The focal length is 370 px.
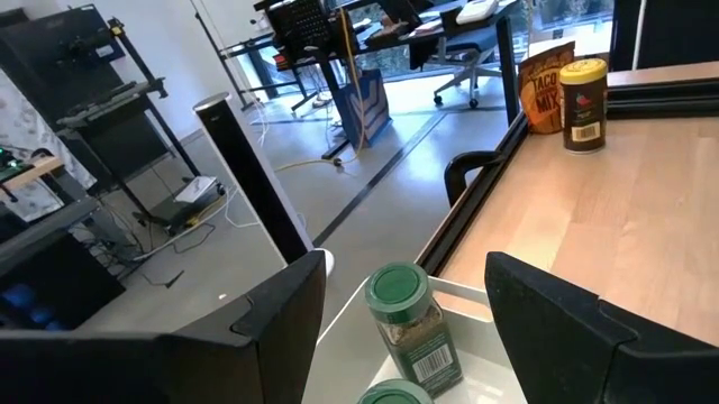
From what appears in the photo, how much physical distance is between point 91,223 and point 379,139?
212.9cm

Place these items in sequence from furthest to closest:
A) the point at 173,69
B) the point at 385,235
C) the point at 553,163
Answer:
1. the point at 173,69
2. the point at 385,235
3. the point at 553,163

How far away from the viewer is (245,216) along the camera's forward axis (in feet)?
8.54

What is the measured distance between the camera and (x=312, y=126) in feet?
12.19

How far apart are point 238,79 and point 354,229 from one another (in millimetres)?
3266

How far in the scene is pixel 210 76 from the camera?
13.820ft

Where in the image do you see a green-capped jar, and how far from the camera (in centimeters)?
[407,327], 23.5 centimeters

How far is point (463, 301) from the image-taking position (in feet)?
0.91

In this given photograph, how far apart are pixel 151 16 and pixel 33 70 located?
1.98m

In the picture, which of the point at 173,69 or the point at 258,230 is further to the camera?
the point at 173,69

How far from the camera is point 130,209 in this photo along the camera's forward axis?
118.42 inches

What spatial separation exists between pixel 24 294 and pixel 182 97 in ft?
8.66

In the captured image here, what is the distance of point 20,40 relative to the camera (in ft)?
6.54

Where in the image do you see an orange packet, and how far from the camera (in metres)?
(542, 90), 0.510 metres

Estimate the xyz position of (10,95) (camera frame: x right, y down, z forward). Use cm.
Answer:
(-293.5, -91.6, 300.5)

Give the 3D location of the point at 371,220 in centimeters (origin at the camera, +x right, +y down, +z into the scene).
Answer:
(4.7, 8.3, 205.8)

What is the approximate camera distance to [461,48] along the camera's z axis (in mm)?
2793

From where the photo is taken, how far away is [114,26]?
2139 mm

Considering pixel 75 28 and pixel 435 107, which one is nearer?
pixel 75 28
